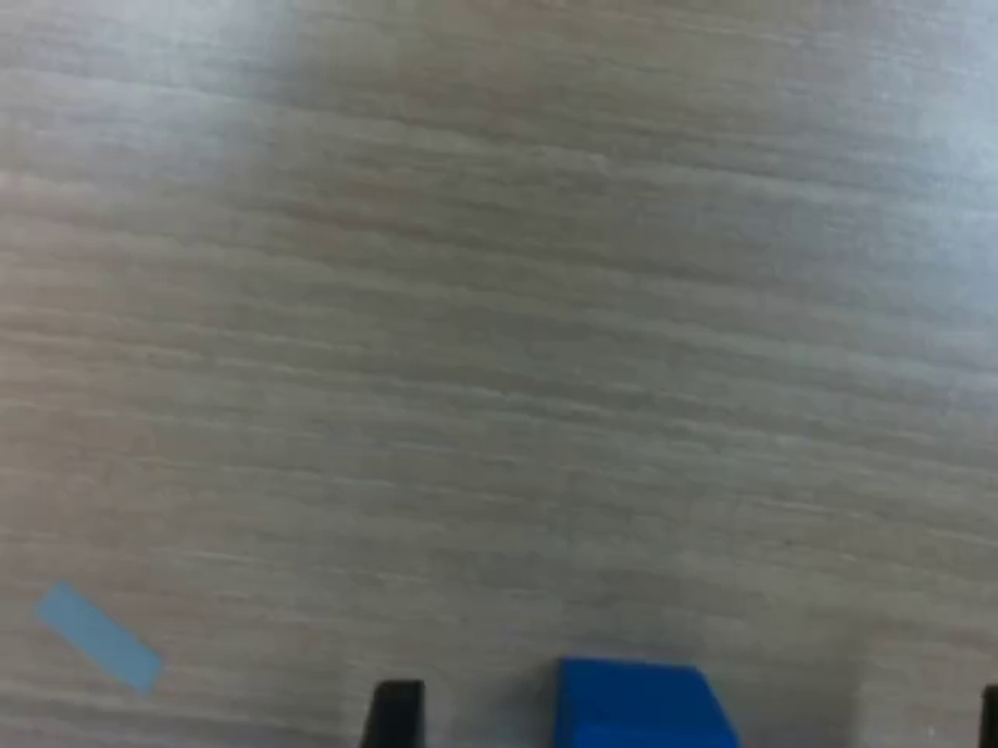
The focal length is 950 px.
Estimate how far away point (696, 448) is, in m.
0.165
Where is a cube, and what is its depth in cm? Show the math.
Location: (643, 703)
Edge pixels: (555, 702), (718, 702)
Apparent size = 718 - 555 = 163 px
Actual size ≈ 2.7 cm
Depth = focal length * actual size / apparent size = 950 * 2.7 / 163 = 15.7 cm
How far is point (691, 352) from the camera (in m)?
0.163
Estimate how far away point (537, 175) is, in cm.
15.9
